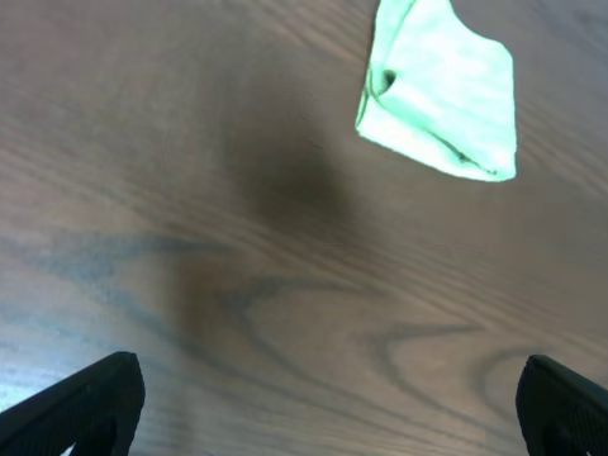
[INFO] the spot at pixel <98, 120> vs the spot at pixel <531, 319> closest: The spot at pixel <98, 120>
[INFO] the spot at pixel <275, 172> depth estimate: 303 mm
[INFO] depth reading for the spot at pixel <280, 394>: 270 mm
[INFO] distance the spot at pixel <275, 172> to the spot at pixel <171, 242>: 88 mm
